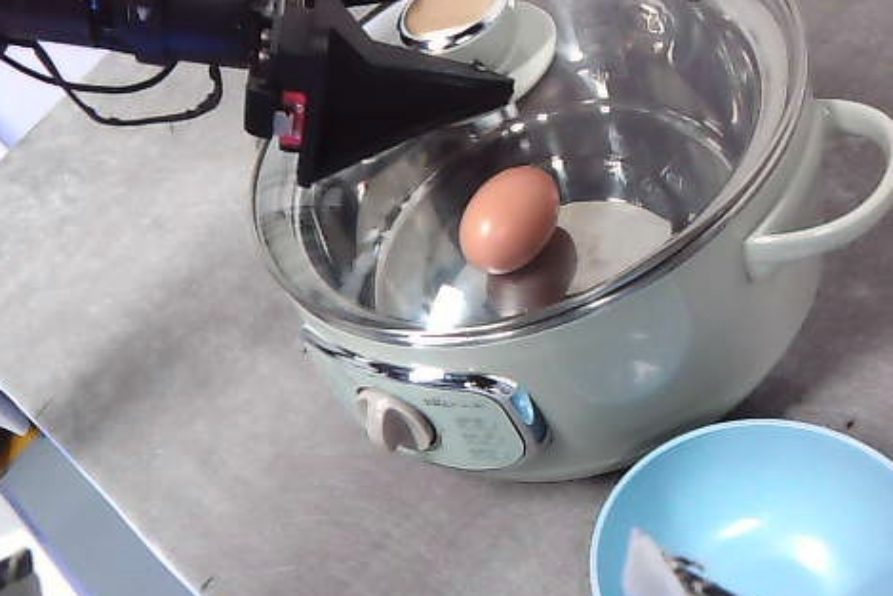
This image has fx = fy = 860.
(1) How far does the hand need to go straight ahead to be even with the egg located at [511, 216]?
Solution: 11.9 in.
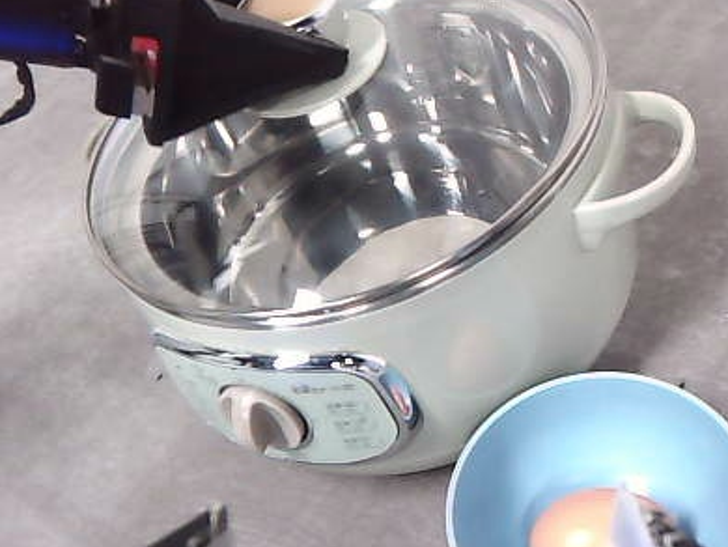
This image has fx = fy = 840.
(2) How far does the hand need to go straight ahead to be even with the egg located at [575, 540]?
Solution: 6.8 in.
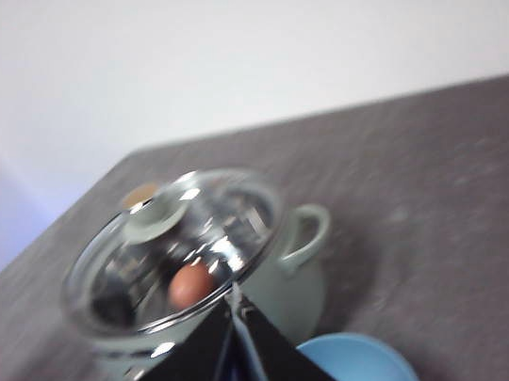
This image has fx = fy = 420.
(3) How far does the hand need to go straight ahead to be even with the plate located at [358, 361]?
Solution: 6.5 in.
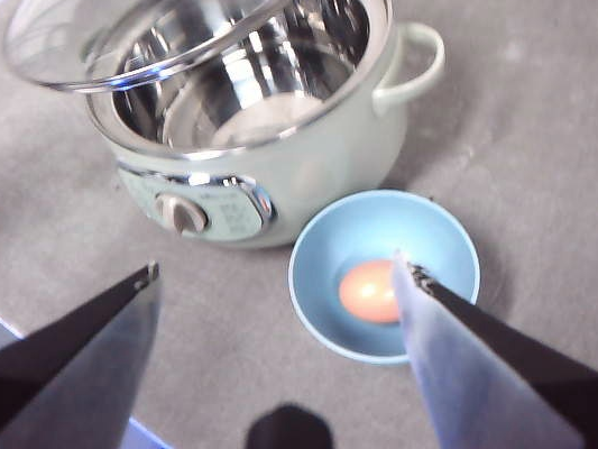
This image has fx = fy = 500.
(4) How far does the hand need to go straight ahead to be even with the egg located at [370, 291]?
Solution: 6.8 in.
